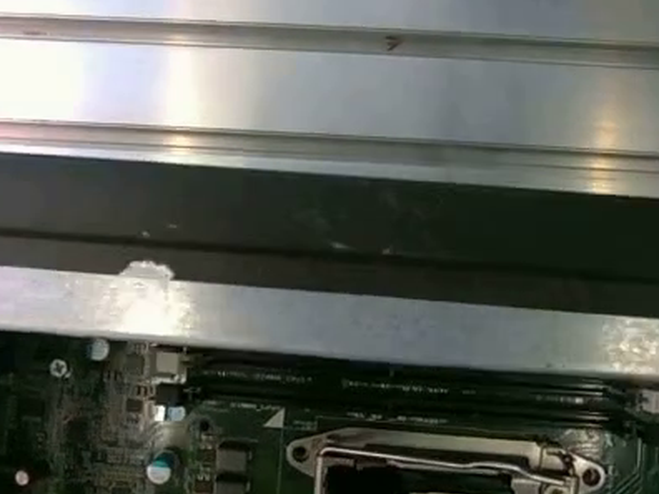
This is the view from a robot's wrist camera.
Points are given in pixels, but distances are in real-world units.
Between the spot at (35,140) and the spot at (476,325), the distance is 21.5 cm.
Of the spot at (115,125) and the spot at (84,240), nearest the camera position is the spot at (84,240).
Between the spot at (84,240) and the spot at (115,125), the distance is 18.6 cm.
Of the spot at (476,325) and the spot at (9,52), the camera is closer to the spot at (476,325).
The spot at (470,356) and the spot at (35,140) differ in depth, and the closer of them is the spot at (470,356).
In this image, the depth of the spot at (77,105) is roughly 23.9 cm.
Going straight from the spot at (9,52) to the spot at (470,356) covers 23.0 cm.
